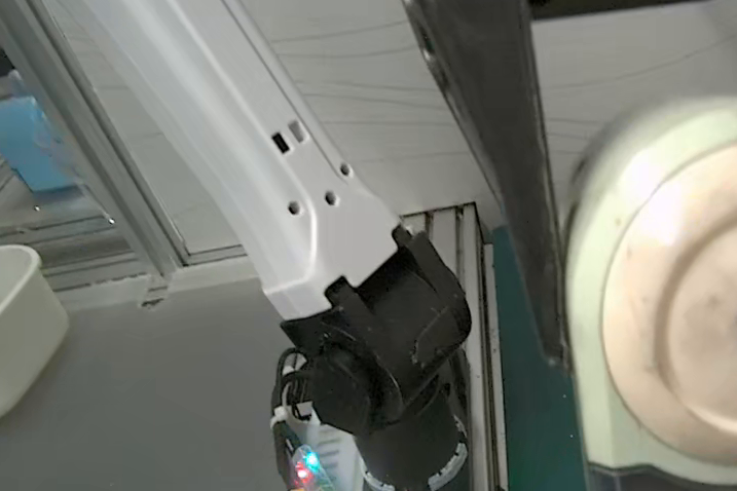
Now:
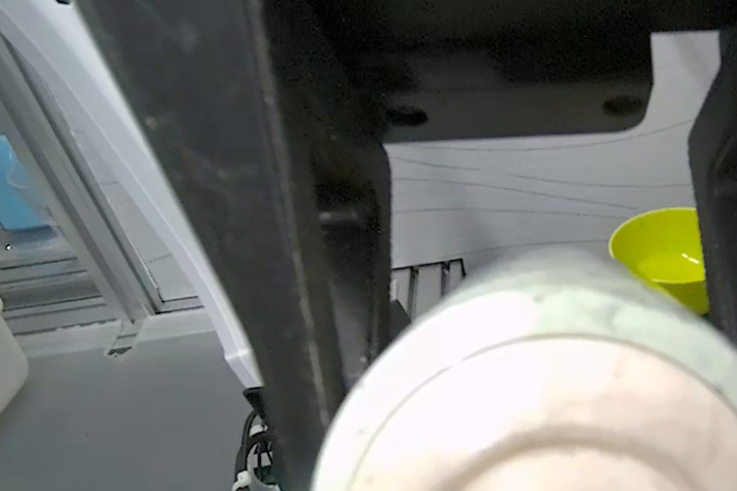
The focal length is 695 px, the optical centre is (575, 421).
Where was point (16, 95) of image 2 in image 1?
[41, 53]
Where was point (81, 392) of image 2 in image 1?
[119, 343]
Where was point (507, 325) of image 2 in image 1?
moved
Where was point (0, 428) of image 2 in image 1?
[46, 379]
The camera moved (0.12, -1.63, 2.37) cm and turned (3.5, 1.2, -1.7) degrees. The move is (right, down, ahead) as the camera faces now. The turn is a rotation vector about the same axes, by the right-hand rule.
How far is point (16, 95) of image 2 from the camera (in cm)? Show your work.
In image 1: (41, 53)
Lens distortion: small, but non-square pixels can throw off triangulation
Estimated depth ≈ 51.9 cm
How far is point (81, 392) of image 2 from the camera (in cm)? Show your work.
In image 1: (119, 343)
Lens distortion: small
Corrected for the turn = (119, 343) rotated by (-3.5, -1.2, 1.7) degrees = (102, 371)
Shift in x = 102 - 81 = 21 px
Pixels from centre = 102 - 575 = -473 px
Depth = (focal length * move right - pixels from centre * move ahead) / shift = (695 * 0.12 - (-473) * 2.37) / 21 = (83.4 - (-1121.01)) / 21 = 1204.41 / 21 = 57.4 cm
